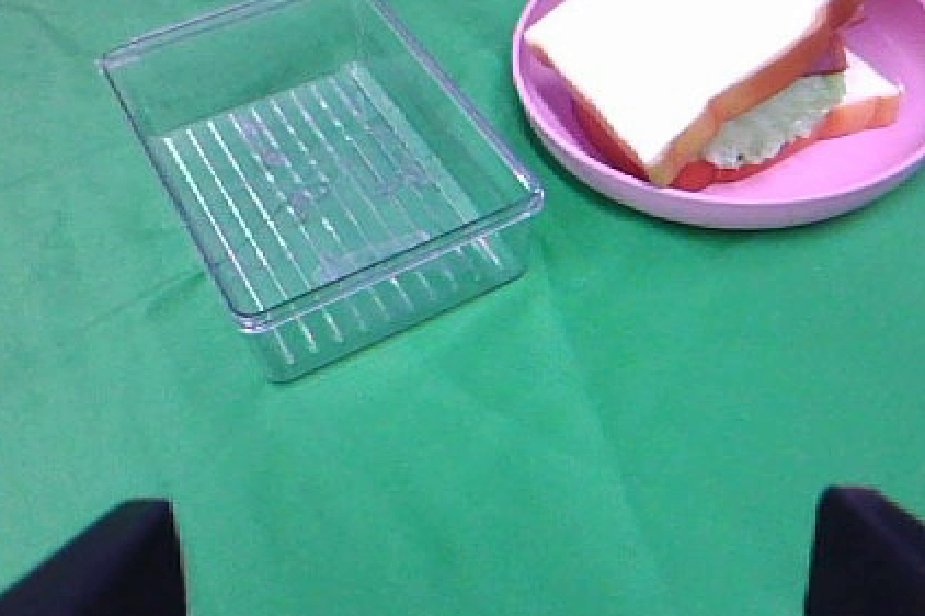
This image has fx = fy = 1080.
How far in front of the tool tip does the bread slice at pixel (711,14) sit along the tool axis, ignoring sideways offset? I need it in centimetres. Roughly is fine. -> The bread slice at pixel (711,14): 38 centimetres.
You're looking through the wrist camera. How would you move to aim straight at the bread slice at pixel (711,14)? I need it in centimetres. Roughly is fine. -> The move is 10 centimetres to the right and 2 centimetres up.
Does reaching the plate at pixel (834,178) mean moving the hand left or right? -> My answer: right.
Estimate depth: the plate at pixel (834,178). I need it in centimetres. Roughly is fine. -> 49 centimetres from the camera.
